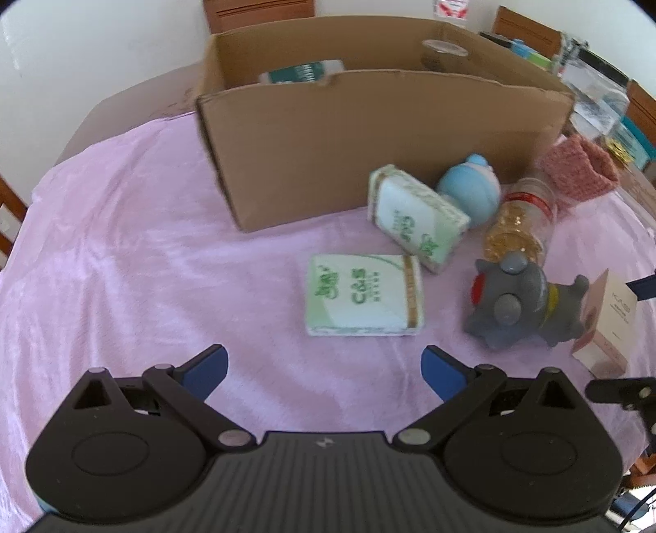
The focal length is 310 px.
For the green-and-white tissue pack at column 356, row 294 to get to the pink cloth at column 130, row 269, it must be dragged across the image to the left.
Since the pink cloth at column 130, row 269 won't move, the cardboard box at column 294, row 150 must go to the left in the image to meet it.
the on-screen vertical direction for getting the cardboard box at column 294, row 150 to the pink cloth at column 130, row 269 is down
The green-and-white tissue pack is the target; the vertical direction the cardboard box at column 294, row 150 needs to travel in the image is down.
